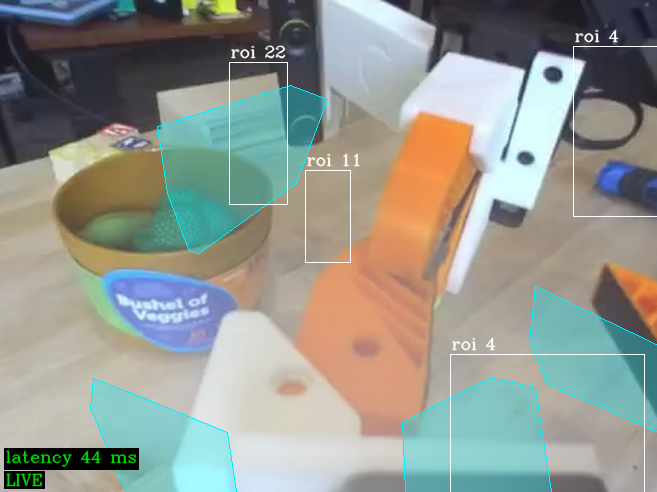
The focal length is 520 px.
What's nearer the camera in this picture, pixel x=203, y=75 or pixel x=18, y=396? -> pixel x=18, y=396
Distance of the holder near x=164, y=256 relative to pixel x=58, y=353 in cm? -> about 13.2 cm
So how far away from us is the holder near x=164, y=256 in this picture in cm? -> about 30.0 cm
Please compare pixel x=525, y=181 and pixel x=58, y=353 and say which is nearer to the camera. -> pixel x=525, y=181
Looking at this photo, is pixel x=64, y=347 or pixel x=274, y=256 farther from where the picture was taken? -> pixel x=274, y=256
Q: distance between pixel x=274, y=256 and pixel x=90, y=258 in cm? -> about 18.0 cm
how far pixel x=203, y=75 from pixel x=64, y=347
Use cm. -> about 276.2 cm
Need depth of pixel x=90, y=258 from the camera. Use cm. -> about 31.1 cm
